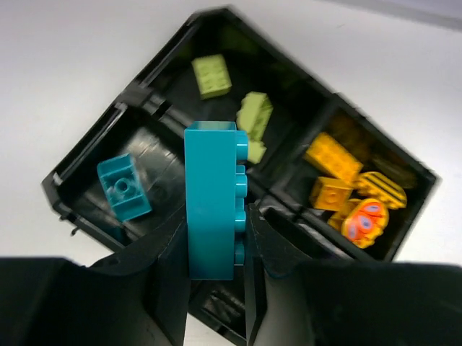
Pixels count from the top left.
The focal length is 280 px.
**Question:** If the camera had to face away from the small teal plastic brick at x=118, y=173, which way would it rotate, right or left?
**Answer:** Right

**Question:** Moving the small teal plastic brick at x=118, y=173 away from the photo's centre by pulling: which side is the puller on, left or right?
**Answer:** Left

